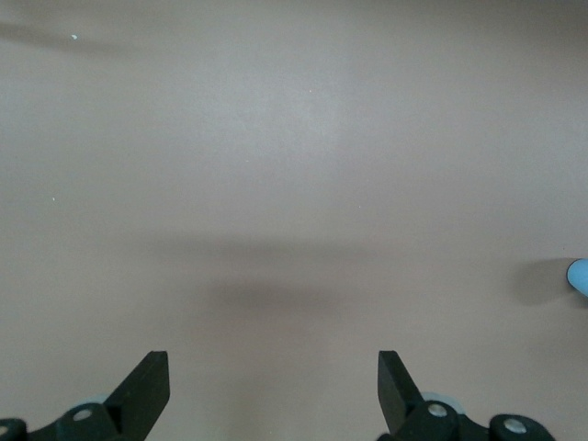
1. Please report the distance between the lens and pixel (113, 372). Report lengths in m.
It's about 0.618 m away.
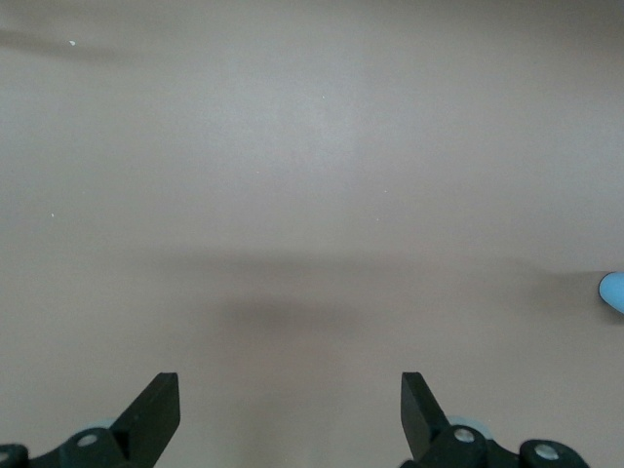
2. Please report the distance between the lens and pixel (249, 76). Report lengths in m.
It's about 0.535 m away.
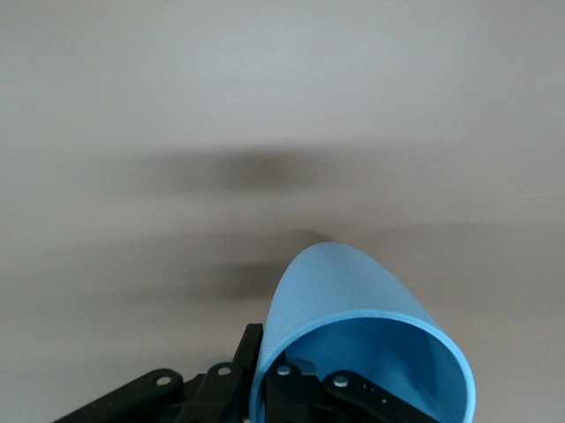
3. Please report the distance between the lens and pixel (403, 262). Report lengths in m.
It's about 0.256 m away.
